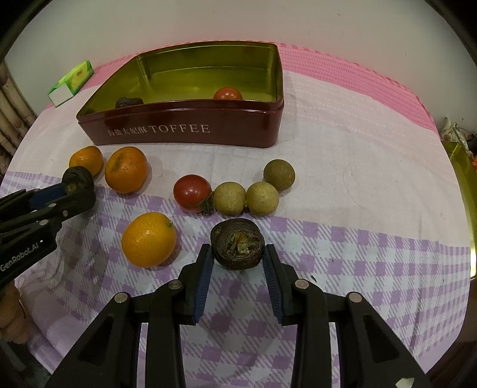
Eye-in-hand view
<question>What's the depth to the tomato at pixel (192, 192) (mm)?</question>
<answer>122</answer>
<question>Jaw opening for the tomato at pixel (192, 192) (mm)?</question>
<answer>27</answer>
